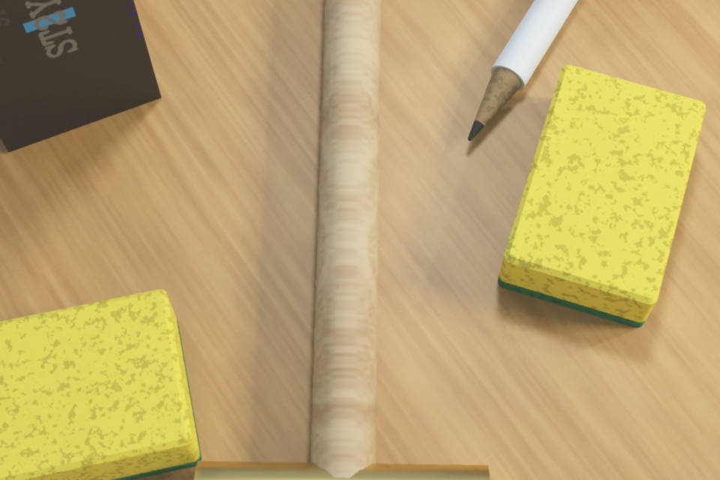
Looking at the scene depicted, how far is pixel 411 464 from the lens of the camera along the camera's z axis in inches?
19.23

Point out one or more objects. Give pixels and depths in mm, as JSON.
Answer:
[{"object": "sponge", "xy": [603, 196], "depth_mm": 521}]

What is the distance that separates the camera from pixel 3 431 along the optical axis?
47.7 cm

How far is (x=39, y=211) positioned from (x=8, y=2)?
0.355ft

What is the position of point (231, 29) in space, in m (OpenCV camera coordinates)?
(-0.059, -0.096, 0.589)

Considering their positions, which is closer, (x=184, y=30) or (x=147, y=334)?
(x=147, y=334)

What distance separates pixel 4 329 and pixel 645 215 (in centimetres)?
25.5

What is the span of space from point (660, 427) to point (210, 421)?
0.588 feet

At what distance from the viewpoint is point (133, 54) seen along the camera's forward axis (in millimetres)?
535

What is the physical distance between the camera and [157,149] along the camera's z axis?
1.851 feet

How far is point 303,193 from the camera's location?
1.822 feet

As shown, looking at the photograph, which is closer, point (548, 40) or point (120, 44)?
point (120, 44)

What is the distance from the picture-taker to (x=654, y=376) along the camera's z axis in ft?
1.71

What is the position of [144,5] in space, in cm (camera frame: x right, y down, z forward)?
(-9.9, -10.8, 59.4)

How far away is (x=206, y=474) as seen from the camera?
1.579 feet

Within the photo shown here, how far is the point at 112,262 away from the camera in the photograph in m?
0.54

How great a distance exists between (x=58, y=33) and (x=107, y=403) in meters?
0.14
